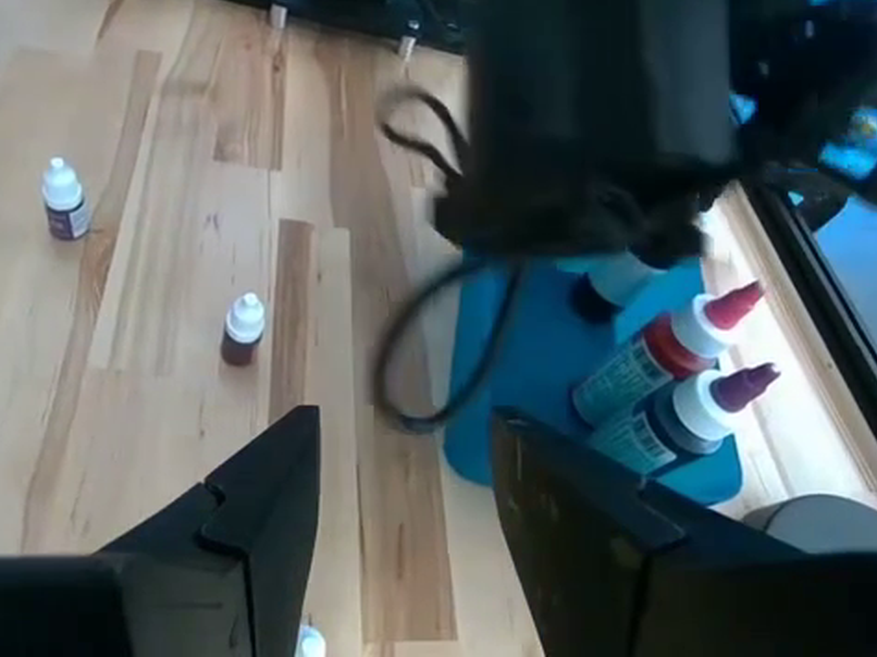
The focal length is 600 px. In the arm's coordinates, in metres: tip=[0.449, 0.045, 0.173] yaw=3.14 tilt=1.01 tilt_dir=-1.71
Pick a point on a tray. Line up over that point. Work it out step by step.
Tray: pixel (544, 347)
Going straight down, the gripper lands at: (288, 619)
Error right in the picture ≈ 0.145 m
Error up in the picture ≈ 0.157 m
Picture right, in the arm's axes = (cos(yaw), sin(yaw)) = (cos(3.14), sin(3.14)) = (-1.000, 0.002)
Picture up, in the arm's axes = (-sin(yaw), cos(yaw)) = (-0.002, -1.000)
Move = error right × picture right + error up × picture up = 0.145 × (-1.000, 0.002) + 0.157 × (-0.002, -1.000) = (-0.145, -0.157) m
New position = tip + move = (0.449, 0.045) + (-0.145, -0.157) = (0.304, -0.112) m
Distance to move = √((-0.145)² + (-0.157)²) = 0.214 m
Lined up before the move (within 0.02 m)? 0.214 ≥ 0.02, so no
